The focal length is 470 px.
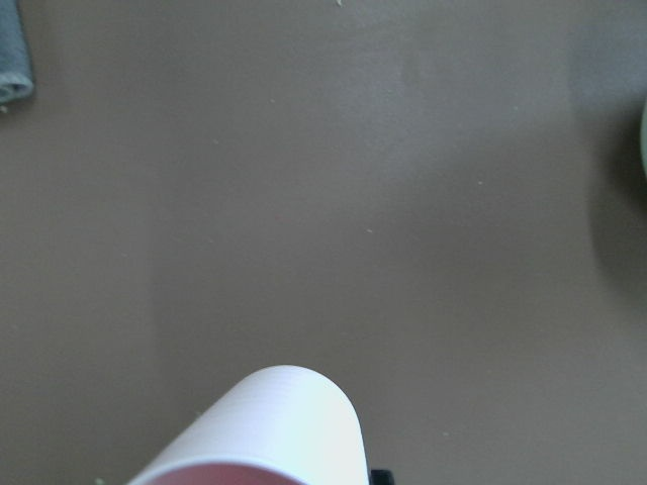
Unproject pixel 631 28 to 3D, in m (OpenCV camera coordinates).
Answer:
(0.156, -0.108, 0.236)

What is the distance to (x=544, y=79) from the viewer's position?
0.768 feet

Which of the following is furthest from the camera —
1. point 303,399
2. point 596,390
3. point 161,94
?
point 161,94

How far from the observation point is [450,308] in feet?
0.730

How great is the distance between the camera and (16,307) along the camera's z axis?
227mm

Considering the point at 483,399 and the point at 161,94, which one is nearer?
the point at 483,399

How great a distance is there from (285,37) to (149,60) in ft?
0.233

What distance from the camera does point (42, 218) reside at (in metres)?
0.231

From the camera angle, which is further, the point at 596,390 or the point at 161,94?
the point at 161,94

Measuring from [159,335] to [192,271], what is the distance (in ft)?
0.113

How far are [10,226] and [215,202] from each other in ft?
0.337

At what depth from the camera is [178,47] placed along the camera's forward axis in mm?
240

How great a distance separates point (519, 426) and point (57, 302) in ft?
0.745

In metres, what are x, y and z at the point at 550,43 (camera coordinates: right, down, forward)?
(0.114, -0.100, 0.236)

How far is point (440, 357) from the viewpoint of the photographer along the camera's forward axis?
22.0cm

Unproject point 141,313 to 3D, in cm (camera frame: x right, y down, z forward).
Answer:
(-8.9, 3.5, 22.5)

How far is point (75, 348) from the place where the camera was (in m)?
0.224

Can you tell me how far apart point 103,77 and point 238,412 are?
187 millimetres

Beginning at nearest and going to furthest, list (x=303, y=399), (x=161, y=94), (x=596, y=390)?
(x=303, y=399)
(x=596, y=390)
(x=161, y=94)

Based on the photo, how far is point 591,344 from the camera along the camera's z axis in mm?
219

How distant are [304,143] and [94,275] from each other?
12.1 cm

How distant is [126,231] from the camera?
0.754 feet

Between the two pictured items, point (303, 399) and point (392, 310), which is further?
point (392, 310)
